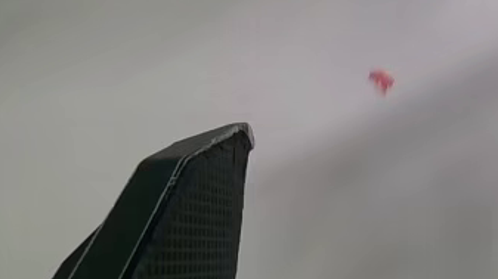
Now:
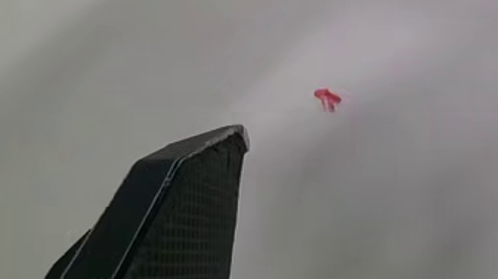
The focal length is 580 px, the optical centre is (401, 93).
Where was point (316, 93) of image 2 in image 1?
[371, 75]
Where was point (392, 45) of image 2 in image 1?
[442, 37]
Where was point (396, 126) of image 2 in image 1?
[440, 112]
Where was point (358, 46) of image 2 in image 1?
[410, 36]
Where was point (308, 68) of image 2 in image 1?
[362, 53]
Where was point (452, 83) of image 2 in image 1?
[496, 77]
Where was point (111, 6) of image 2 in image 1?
out of view
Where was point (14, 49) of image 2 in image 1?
[104, 16]
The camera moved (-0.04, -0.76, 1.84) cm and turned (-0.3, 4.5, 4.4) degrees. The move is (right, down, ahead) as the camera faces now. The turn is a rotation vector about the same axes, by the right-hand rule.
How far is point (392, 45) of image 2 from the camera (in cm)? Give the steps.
Same point in image 1: (442, 37)
Lens distortion: small
Corrected for the turn = (442, 37) rotated by (0.3, -4.5, -4.4) degrees = (392, 33)
Shift in y = 33 − 45 = -12 px
Pixels from centre = 33 − 93 = -60 px
Depth = (focal length × move down − pixels from centre × move ahead) / shift = (580 × (-0.76) − (-60) × 1.84) / (-12) = (-440.8 − (-110.4)) / (-12) = -330.4 / (-12) = 27.5 cm
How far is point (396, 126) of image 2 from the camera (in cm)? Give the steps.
Same point in image 1: (440, 112)
Lens distortion: small
Corrected for the turn = (440, 112) rotated by (0.3, -4.5, -4.4) degrees = (396, 108)
Shift in y = 108 − 126 = -18 px
Pixels from centre = 108 − 93 = 15 px
Depth = (focal length × move down − pixels from centre × move ahead) / shift = (580 × (-0.76) − 15 × 1.84) / (-18) = (-440.8 − 27.6) / (-18) = -468.4 / (-18) = 26.0 cm
